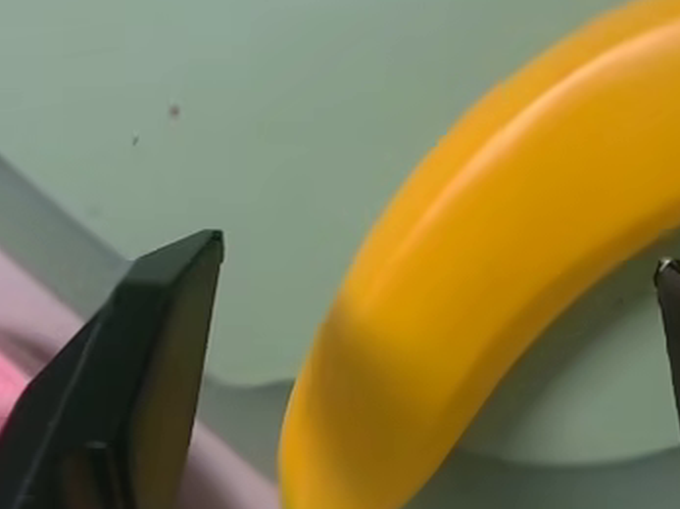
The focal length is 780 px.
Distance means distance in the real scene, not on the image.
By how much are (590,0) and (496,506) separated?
10.5 centimetres

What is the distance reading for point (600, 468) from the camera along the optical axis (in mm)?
153

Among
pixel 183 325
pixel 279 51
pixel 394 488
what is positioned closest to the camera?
pixel 183 325

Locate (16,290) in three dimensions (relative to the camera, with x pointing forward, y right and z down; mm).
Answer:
(213, -87, 10)

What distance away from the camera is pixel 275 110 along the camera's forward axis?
0.177 meters

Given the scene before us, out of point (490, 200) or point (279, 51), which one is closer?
point (490, 200)

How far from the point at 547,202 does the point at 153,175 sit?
0.109m

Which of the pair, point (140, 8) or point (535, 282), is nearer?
point (535, 282)

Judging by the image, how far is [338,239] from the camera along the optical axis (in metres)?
0.173

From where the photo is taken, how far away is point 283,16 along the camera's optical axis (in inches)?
6.84

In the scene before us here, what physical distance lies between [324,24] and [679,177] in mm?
88

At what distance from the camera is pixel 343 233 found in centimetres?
17.2

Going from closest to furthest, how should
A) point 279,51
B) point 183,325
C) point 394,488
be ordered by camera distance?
point 183,325 < point 394,488 < point 279,51

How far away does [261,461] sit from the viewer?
18.9 cm

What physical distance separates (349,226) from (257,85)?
3.9 centimetres

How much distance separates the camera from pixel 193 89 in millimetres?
186

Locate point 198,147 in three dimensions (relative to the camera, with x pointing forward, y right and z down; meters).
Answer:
(0.186, -0.034, -0.026)

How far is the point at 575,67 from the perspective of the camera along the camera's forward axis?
0.112 meters

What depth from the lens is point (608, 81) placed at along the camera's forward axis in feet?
0.360

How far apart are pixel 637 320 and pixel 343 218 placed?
6.5 cm

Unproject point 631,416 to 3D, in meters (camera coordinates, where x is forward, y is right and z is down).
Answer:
(0.148, 0.056, 0.031)

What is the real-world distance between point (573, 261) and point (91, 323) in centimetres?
7.1

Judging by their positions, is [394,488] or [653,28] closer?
[653,28]
